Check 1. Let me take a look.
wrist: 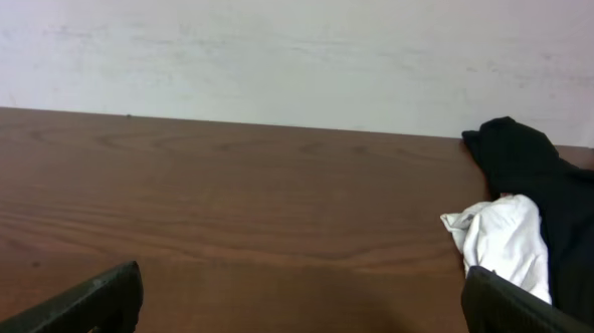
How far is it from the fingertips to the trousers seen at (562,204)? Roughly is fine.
380 millimetres
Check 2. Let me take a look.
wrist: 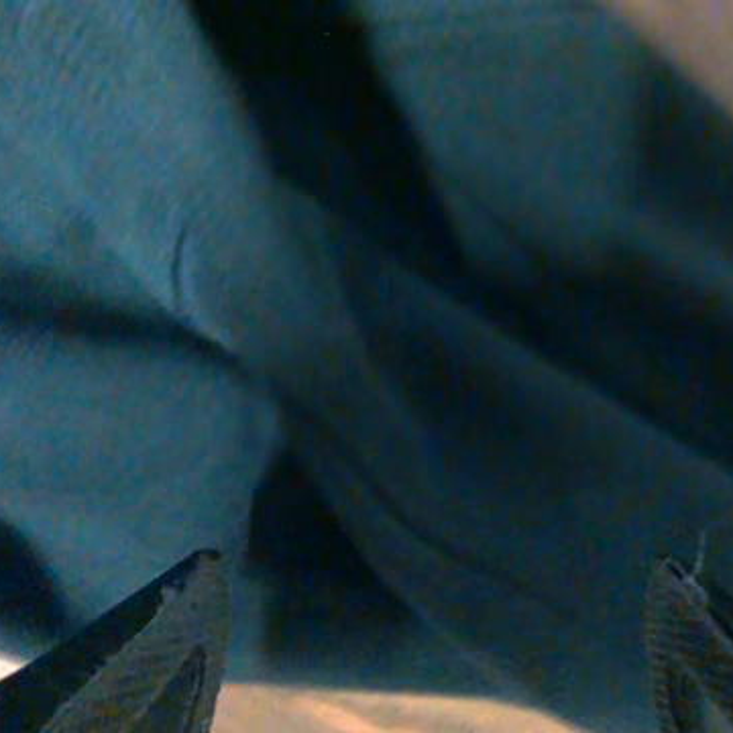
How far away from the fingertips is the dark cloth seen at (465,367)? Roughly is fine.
49 millimetres
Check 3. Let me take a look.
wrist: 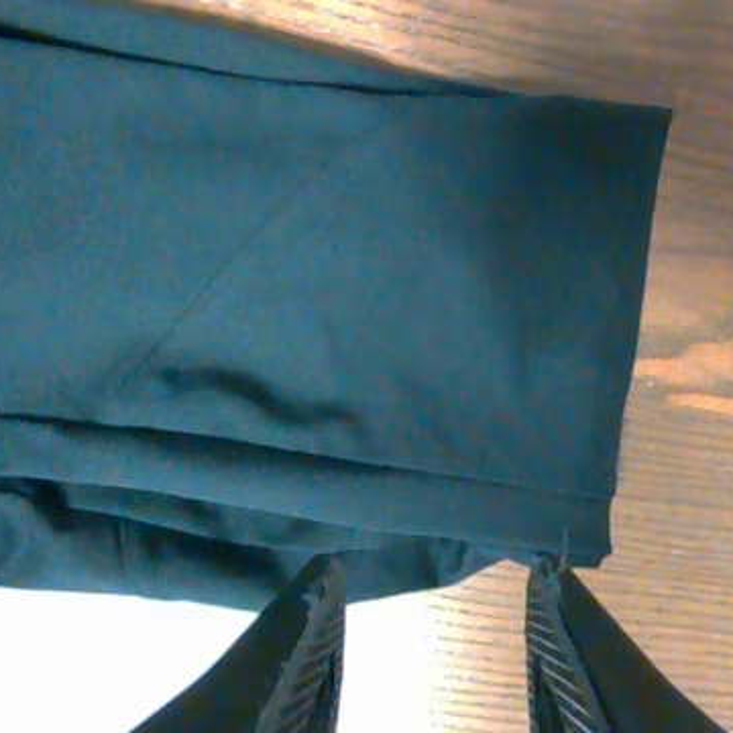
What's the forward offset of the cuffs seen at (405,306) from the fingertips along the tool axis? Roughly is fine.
135 millimetres
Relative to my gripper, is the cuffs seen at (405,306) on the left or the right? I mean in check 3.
Left
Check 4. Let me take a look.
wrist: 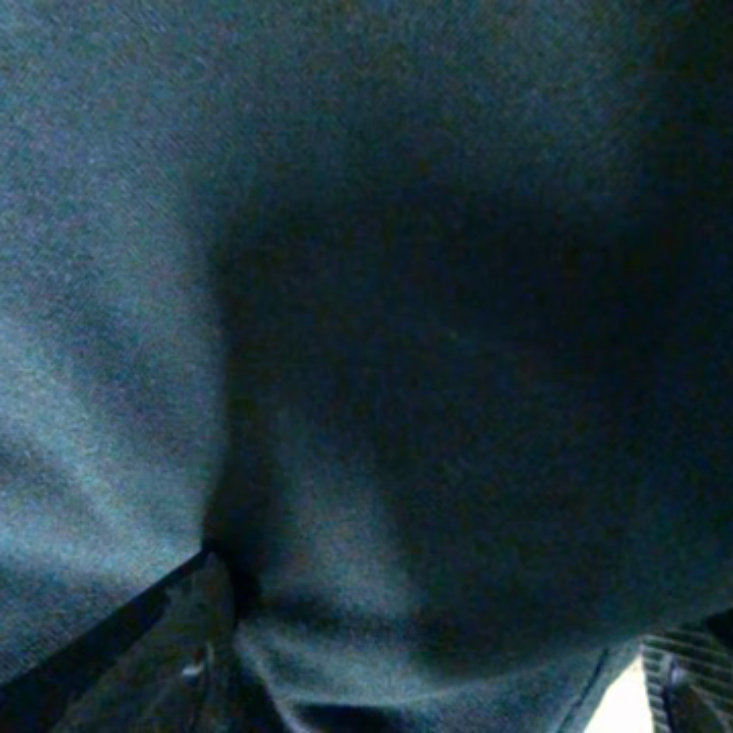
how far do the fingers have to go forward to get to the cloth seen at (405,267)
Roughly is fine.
5 millimetres
